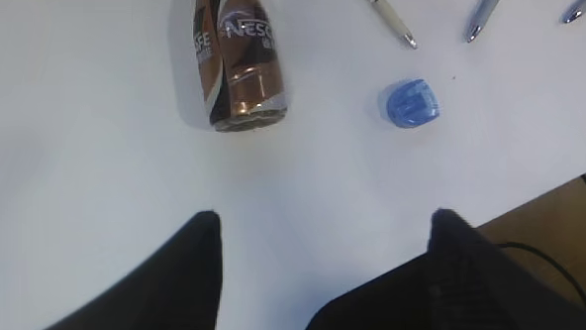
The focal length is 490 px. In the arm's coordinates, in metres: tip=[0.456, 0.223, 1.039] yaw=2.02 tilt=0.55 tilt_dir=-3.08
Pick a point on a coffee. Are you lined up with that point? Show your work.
Coffee: pixel (233, 33)
Where the gripper would land: (242, 204)
Error right in the image ≈ -0.015 m
Error up in the image ≈ 0.118 m
Image right, in the arm's axes = (cos(yaw), sin(yaw)) = (cos(2.02), sin(2.02)) = (-0.434, 0.901)
Image up, in the arm's axes = (-sin(yaw), cos(yaw)) = (-0.901, -0.434)
Move = error right × image right + error up × image up = -0.015 × (-0.434, 0.901) + 0.118 × (-0.901, -0.434) = (-0.100, -0.065) m
Goal = tip + move = (0.456, 0.223) + (-0.100, -0.065) = (0.356, 0.158) m
Distance to move = √((-0.100)² + (-0.065)²) = 0.119 m
Lined up (within 0.02 m)? 0.119 ≥ 0.02, so no
